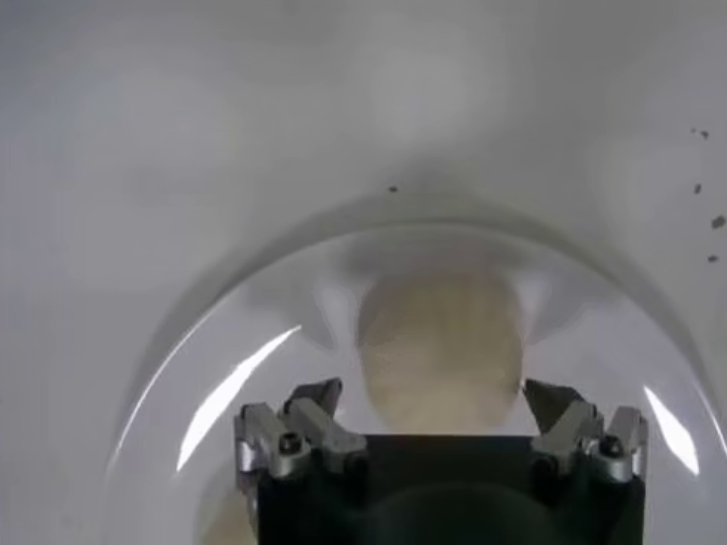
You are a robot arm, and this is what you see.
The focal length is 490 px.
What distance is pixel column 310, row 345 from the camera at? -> 9.9 inches
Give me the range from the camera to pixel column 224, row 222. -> 10.4 inches
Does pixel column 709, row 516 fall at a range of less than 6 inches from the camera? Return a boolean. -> False
